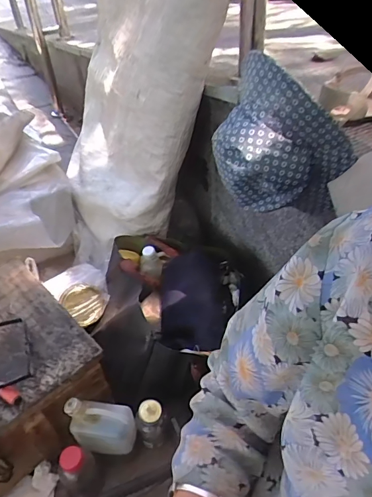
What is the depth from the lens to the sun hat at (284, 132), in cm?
58.3
